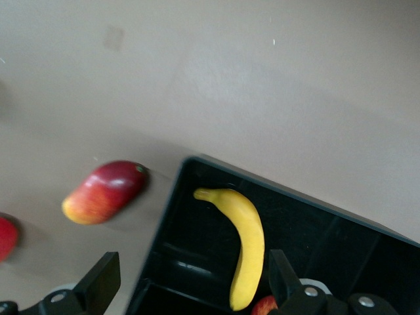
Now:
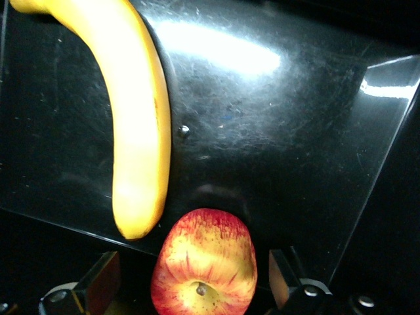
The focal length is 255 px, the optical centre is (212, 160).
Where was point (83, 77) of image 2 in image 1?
[217, 225]
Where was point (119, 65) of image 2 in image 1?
[251, 239]
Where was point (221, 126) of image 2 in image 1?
hidden
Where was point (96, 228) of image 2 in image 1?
[208, 298]
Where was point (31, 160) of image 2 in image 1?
[179, 261]
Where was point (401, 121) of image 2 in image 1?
[366, 260]
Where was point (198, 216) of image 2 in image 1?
[273, 302]
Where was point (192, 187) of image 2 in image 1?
[264, 281]
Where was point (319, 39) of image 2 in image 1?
[333, 221]
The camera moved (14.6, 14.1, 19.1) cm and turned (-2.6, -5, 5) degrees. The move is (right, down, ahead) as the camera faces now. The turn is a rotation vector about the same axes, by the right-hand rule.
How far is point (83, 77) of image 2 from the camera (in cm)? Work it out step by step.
Same point in image 1: (217, 225)
Lens distortion: small
Corrected for the turn = (217, 225) rotated by (2.6, 5, -5) degrees = (244, 212)
Shift in x = 244 - 83 = 161 px
Pixels from centre = 244 - 212 = 32 px
Depth = (focal length * move right - pixels from centre * move ahead) / shift = (255 * 14.6 - 32 * 19.1) / 161 = (3723 - 611.2) / 161 = 3111.8 / 161 = 19.3 cm
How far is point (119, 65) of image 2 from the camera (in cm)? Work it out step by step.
Same point in image 1: (251, 239)
Lens distortion: small
Corrected for the turn = (251, 239) rotated by (2.6, 5, -5) degrees = (280, 223)
Shift in x = 280 - 119 = 161 px
Pixels from centre = 280 - 212 = 68 px
Depth = (focal length * move right - pixels from centre * move ahead) / shift = (255 * 14.6 - 68 * 19.1) / 161 = (3723 - 1298.8) / 161 = 2424.2 / 161 = 15.1 cm
